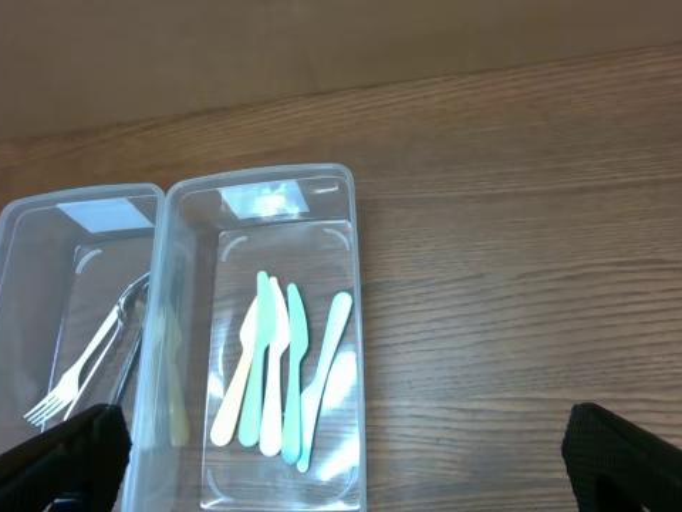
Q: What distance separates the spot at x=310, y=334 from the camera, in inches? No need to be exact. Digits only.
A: 19
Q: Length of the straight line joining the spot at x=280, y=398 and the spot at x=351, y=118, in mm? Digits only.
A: 339
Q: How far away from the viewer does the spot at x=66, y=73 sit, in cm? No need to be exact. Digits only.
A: 54
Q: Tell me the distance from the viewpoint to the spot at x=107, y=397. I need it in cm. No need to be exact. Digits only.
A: 49
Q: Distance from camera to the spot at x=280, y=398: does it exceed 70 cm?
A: No
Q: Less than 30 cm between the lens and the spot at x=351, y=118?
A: No
